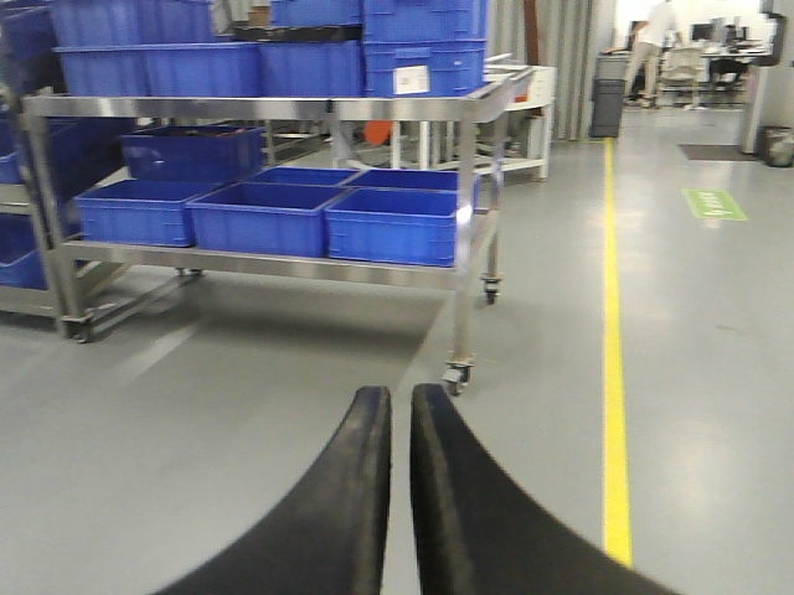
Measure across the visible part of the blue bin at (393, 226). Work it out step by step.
Physical size ≈ 41.3 cm
Edge pixels: (327, 224), (456, 229)
Size in the image = √((456 − 327)² + (229 − 224)²) = 129 px
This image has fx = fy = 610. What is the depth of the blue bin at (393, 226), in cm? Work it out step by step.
Depth = focal length × physical size / size in the image = 610 × 41.3 / 129 = 195.3 cm
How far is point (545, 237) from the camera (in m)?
3.351
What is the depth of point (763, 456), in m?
1.576
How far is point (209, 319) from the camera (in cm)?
247.2
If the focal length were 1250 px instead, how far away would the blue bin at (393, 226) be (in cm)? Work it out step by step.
Depth = focal length × physical size / size in the image = 1250 × 41.3 / 129 = 400.2 cm
